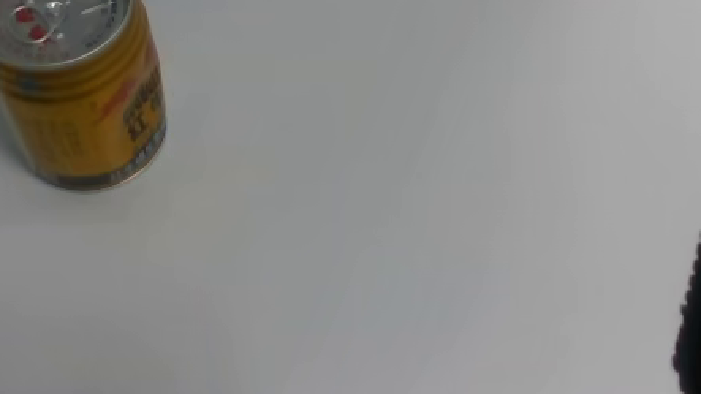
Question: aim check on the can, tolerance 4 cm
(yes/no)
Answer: no

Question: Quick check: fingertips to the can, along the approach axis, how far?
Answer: 23.0 cm forward.

